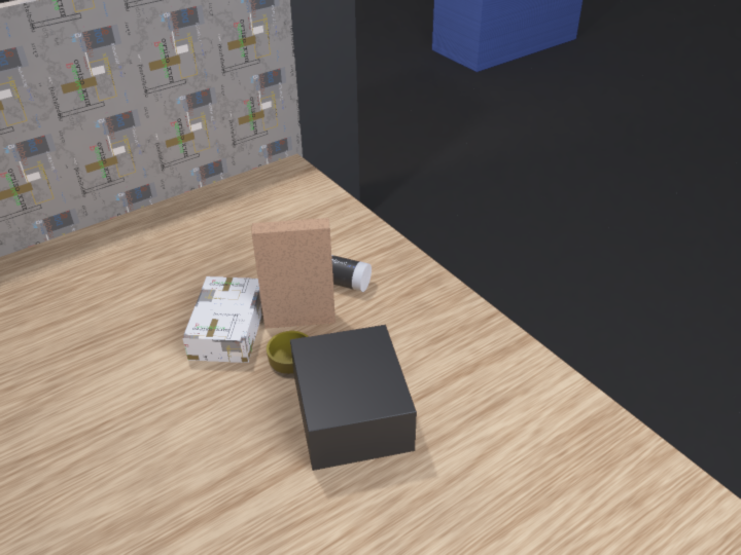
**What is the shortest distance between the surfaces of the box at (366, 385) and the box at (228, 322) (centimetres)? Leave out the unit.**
7.7

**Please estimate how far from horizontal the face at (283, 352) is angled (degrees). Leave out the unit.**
0

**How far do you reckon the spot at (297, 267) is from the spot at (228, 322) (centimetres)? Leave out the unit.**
13.1

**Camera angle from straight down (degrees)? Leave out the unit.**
51

